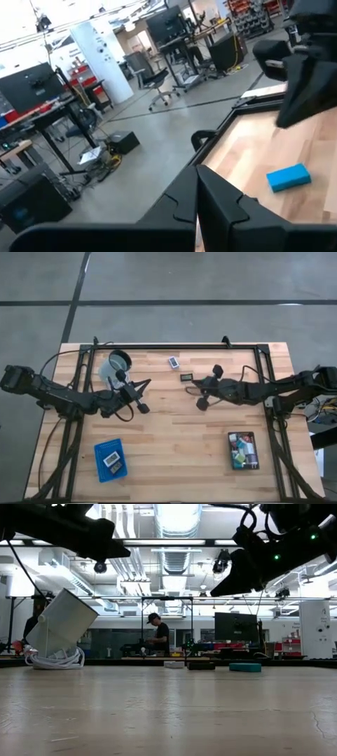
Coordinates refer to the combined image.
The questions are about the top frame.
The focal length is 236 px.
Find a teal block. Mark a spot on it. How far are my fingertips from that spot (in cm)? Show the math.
Where the fingertips would meet: pixel (197, 173), depth: about 11.0 cm
Teal block: pixel (288, 177), depth: about 38.2 cm
Forward = object depth - fingertip depth = 38.2 - 11.0 = 27.2 cm
Right of the fingertips: about 17.5 cm
Down from the fingertips: about 5.5 cm
Distance = sqrt(forward^2 + right^2 + down^2) = sqrt(27.2^2 + 17.5^2 + 5.5^2) = 32.8 cm
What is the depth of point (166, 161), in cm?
265.5
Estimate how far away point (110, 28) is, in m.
5.300
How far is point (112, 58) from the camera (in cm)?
516.9
